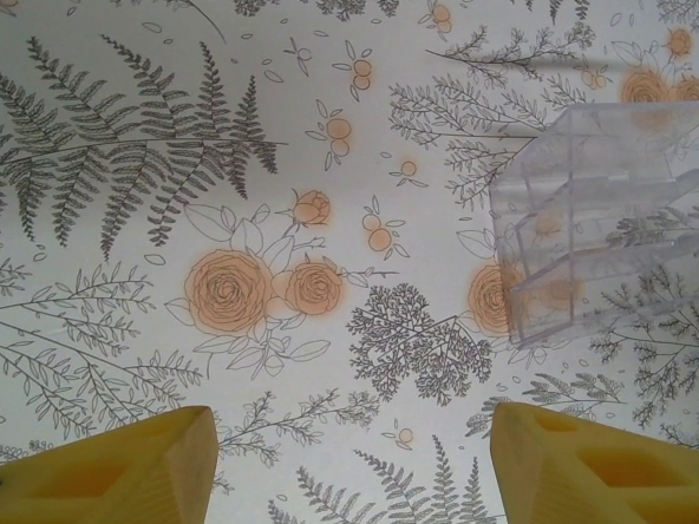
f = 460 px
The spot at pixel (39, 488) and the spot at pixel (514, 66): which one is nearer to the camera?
the spot at pixel (39, 488)
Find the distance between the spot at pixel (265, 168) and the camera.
about 225 mm
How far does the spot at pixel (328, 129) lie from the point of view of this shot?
about 236 mm
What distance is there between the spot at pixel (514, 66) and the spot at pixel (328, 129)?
about 124 mm
